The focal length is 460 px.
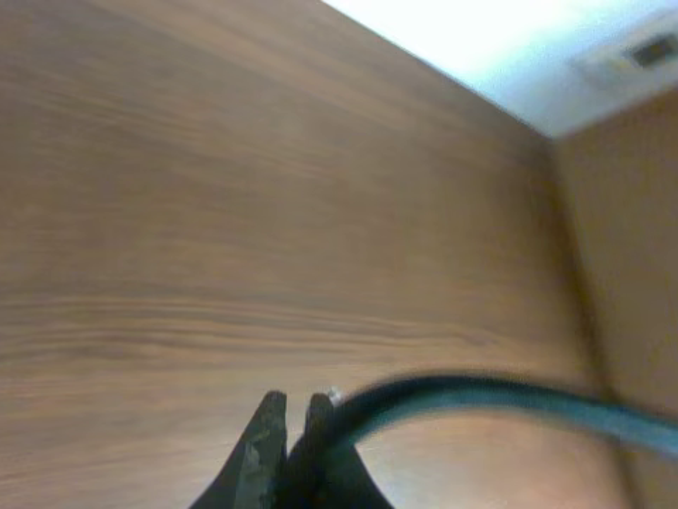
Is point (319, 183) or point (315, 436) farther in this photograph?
point (319, 183)

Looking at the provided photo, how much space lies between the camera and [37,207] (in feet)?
0.93

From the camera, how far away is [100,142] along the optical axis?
12.77 inches

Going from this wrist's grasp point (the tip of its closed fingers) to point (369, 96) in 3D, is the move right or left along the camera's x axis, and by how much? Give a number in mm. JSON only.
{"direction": "right", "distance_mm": 45}

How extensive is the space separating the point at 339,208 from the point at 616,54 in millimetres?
561

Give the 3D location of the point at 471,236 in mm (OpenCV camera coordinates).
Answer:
(182, -25, 653)

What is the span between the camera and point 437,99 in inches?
27.31

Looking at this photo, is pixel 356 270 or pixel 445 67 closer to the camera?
pixel 356 270

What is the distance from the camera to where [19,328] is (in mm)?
259

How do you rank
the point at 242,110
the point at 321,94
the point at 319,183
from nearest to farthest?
the point at 242,110
the point at 319,183
the point at 321,94

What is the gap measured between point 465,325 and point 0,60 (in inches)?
20.90

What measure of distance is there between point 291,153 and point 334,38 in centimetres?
19.4

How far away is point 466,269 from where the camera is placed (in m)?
0.62

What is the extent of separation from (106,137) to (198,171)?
75mm

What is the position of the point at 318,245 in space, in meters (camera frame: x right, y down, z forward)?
(-0.021, -0.009, 0.448)

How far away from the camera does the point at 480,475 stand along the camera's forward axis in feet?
1.72

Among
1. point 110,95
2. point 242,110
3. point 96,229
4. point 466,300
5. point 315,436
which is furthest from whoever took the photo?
point 466,300

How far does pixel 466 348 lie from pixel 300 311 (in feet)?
0.84

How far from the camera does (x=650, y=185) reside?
828 mm

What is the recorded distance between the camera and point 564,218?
917 millimetres

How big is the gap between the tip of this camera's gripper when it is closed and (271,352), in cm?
29.0

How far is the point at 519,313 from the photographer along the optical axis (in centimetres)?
68.8

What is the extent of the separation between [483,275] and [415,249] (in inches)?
5.79

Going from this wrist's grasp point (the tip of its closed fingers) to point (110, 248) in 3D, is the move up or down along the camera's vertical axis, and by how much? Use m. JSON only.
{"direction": "up", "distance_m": 0.038}

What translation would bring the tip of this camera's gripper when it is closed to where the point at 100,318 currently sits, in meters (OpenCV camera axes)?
(-0.150, 0.009, 0.198)

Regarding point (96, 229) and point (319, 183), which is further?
point (319, 183)

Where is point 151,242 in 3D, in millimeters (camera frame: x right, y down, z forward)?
(-139, -9, 331)
